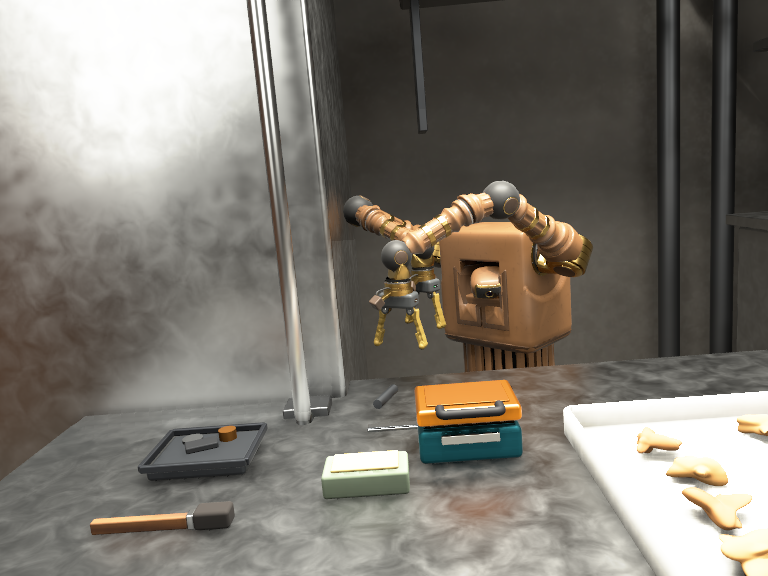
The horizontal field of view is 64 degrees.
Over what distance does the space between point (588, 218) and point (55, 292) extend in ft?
8.021

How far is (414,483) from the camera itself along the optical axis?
101.7 cm

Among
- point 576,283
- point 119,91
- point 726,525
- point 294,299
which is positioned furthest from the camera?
point 576,283

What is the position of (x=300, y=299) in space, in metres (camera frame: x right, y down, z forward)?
(-0.191, 0.026, 1.409)

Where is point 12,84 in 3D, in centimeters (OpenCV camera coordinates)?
(-80.5, -44.1, 133.6)

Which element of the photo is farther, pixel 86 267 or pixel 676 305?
pixel 676 305

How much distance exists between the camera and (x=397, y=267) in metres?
1.418

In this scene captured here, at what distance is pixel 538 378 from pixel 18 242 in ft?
4.063

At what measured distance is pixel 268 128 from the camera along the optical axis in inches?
46.79

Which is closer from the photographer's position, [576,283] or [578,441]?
[578,441]

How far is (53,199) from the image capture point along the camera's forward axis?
1.379 m

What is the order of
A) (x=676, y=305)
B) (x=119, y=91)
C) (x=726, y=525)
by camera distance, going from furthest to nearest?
(x=676, y=305) → (x=119, y=91) → (x=726, y=525)

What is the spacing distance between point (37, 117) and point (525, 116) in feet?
7.308

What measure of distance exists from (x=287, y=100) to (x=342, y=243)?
2.252 ft

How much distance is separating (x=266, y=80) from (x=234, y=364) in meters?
0.645

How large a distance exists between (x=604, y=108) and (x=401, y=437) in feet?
7.709

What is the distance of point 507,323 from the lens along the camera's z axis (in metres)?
1.773

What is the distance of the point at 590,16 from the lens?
2.896m

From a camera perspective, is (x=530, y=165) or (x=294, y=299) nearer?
(x=294, y=299)

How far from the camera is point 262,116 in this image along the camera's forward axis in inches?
46.75

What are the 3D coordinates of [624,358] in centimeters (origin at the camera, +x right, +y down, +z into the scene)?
(124.4, 36.5, 319.0)

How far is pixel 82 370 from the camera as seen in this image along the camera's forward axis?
1.450 meters

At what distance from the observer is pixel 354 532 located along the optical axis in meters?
0.891
